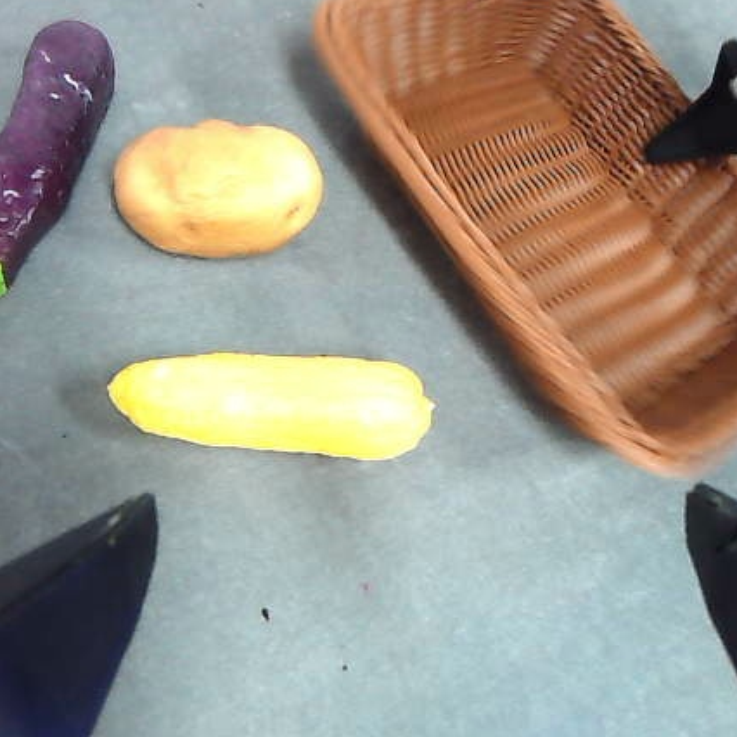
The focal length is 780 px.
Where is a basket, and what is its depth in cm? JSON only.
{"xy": [660, 298], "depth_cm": 45.6}
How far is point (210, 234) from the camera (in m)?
0.357
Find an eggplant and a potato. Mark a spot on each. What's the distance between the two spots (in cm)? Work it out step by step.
Eggplant: pixel (63, 96), depth ≈ 36.3 cm
Potato: pixel (213, 189), depth ≈ 34.6 cm
Difference in the image plane ≈ 8.7 cm
Depth difference = 36.3 - 34.6 = 1.7 cm
Total distance = √(difference in the image plane² + depth difference²) = √(8.7² + 1.7²) = 8.9 cm
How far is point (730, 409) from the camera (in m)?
0.365
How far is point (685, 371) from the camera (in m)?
0.435
